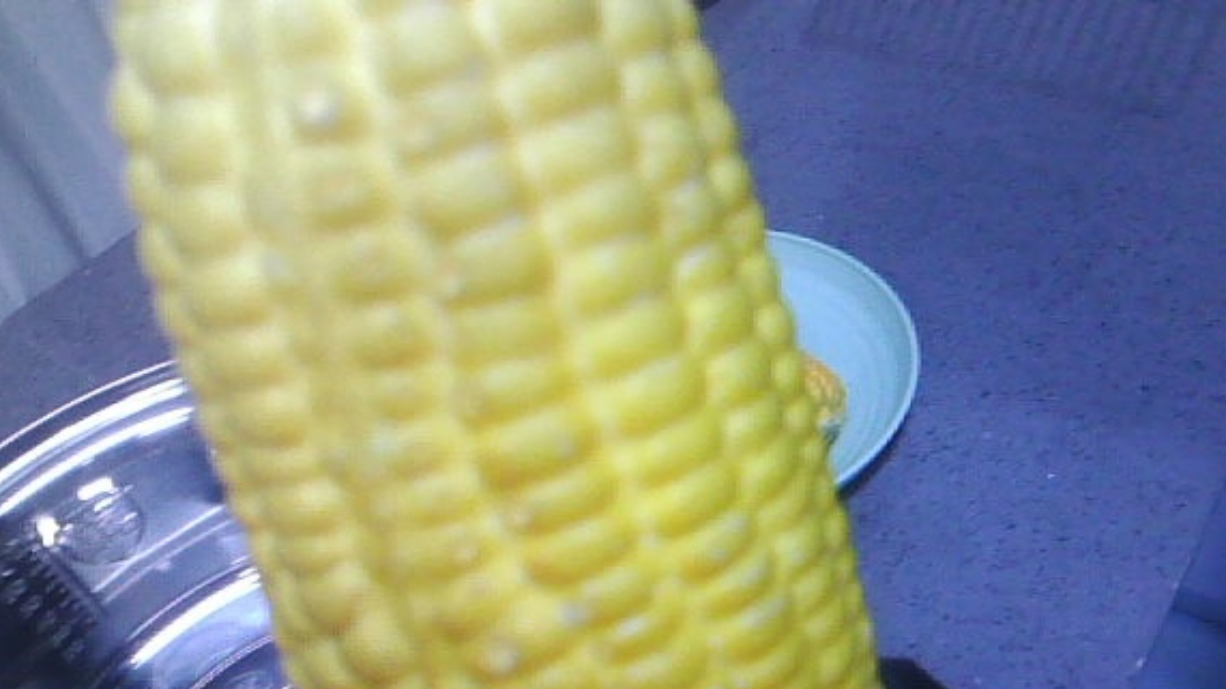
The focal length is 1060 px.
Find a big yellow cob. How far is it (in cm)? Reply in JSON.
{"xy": [546, 518], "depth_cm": 7.3}
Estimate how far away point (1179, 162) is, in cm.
62.0
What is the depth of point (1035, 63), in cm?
64.9
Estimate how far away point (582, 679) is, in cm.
7.6
